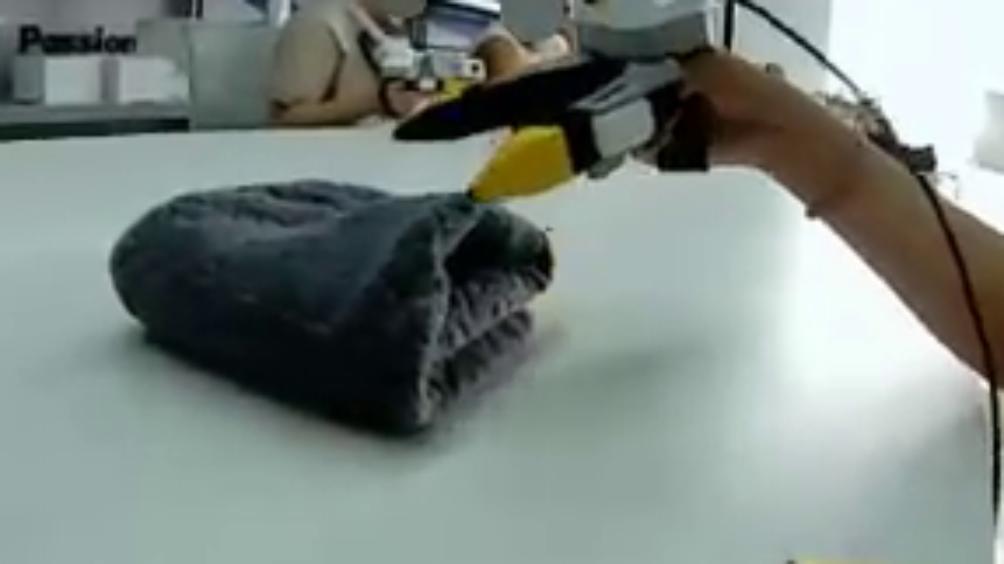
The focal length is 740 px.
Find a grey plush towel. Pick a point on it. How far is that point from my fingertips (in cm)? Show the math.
Where the fingertips would meet: at (398, 523), depth: about 12.4 cm
Grey plush towel: at (358, 303), depth: about 28.7 cm
Ahead = object depth - fingertip depth = 28.7 - 12.4 = 16.3 cm
Right of the fingertips: about -1.9 cm
Down from the fingertips: about -2.5 cm
Distance = sqrt(ahead^2 + right^2 + down^2) = sqrt(16.3^2 + (-1.9)^2 + (-2.5)^2) = 16.6 cm
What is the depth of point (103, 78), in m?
2.32
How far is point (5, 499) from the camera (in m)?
0.21
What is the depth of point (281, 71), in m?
1.77
